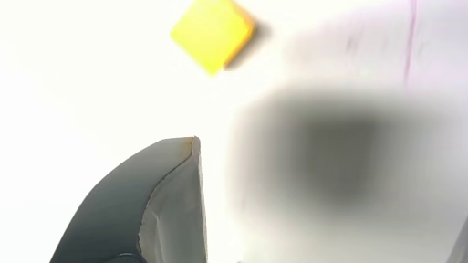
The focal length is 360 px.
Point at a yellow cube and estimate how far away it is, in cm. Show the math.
Pixel: (215, 27)
Opposite edges: (190, 55), (236, 4)
Span in pixels = √((236 − 190)² + (55 − 4)²) = 69 px
Physical span ≈ 4.4 cm
Depth = focal length × physical span ÷ span in pixels = 360 × 4.4 ÷ 69 = 23.0 cm
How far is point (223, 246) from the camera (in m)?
0.332
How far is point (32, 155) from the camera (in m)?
0.331
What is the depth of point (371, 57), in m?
0.241
